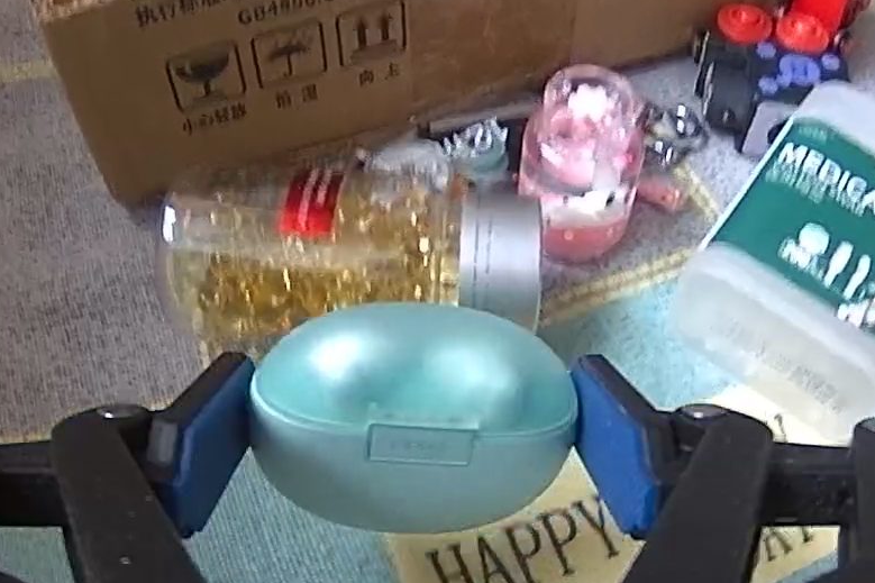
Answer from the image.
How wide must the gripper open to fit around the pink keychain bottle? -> 0.033 m.
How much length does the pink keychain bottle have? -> 0.055 m.
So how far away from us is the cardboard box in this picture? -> 0.212 m.
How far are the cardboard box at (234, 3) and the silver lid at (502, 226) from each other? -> 0.090 m.
